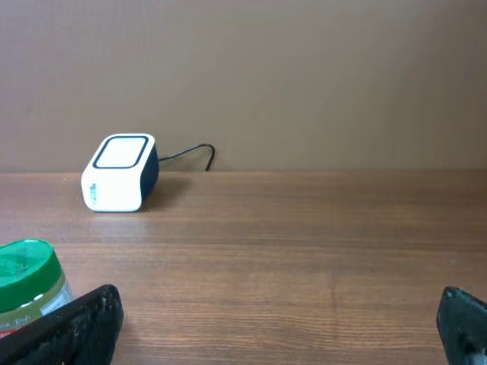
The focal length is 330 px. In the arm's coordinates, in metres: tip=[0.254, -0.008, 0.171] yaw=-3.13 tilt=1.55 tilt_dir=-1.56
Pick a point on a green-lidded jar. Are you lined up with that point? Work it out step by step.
Green-lidded jar: at (13, 285)
Spot straight below the gripper: below the picture
Offset right in the picture ≈ -0.206 m
Offset up in the picture ≈ 0.118 m
Picture right, in the arm's axes = (cos(yaw), sin(yaw)) = (cos(-3.13), sin(-3.13)) = (-1.000, -0.012)
Picture up, in the arm's axes = (-sin(yaw), cos(yaw)) = (0.012, -1.000)
Move = offset right × picture right + offset up × picture up = -0.206 × (-1.000, -0.012) + 0.118 × (0.012, -1.000) = (0.207, -0.116) m
Goal = tip + move = (0.254, -0.008) + (0.207, -0.116) = (0.461, -0.124) m
Distance to move = √(0.207² + (-0.116)²) = 0.237 m
Lined up (within 0.02 m)? 0.237 ≥ 0.02, so no
